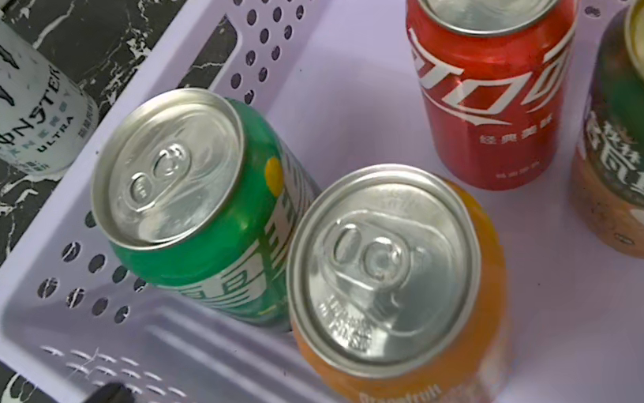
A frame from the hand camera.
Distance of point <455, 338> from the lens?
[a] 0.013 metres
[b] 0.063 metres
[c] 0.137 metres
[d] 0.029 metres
c
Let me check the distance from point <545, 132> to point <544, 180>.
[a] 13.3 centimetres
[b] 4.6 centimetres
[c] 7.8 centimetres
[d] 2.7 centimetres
b
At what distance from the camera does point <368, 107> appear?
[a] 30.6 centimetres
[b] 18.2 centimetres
a
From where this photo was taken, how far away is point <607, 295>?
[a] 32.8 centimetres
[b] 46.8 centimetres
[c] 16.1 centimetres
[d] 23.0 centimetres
d
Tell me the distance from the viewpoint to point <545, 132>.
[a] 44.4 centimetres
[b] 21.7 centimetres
b
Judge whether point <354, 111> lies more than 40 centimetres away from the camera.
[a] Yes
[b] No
b
